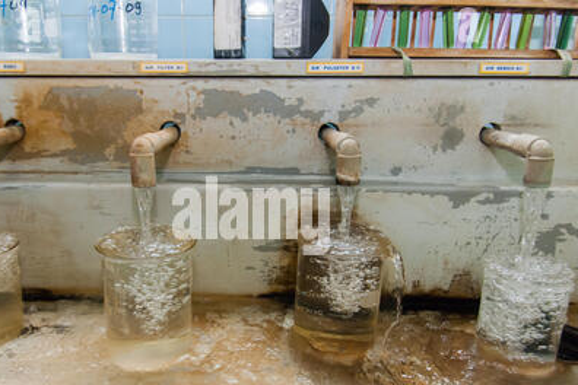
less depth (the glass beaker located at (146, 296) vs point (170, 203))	the glass beaker located at (146, 296)
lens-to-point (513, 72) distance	730 millimeters
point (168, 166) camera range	780 millimeters
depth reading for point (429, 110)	748 millimeters
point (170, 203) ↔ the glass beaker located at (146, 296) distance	157 millimeters
